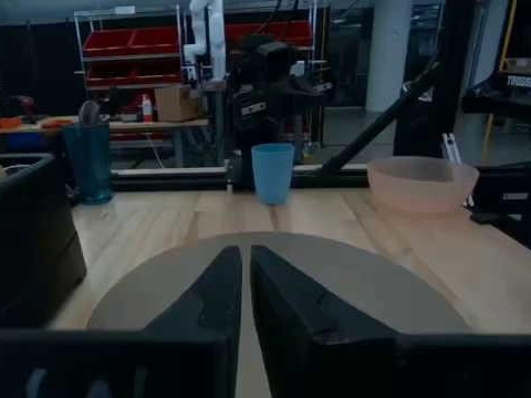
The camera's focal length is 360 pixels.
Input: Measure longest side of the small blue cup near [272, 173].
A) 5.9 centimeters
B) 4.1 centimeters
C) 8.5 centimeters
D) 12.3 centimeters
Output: D
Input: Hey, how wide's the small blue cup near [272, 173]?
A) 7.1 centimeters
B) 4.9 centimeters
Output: A
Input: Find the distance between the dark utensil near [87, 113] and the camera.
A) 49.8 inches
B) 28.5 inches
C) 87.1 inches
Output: B
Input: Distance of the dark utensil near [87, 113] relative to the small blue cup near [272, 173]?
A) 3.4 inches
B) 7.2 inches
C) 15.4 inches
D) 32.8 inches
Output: C
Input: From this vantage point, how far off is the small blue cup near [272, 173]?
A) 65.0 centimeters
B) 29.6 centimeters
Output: A
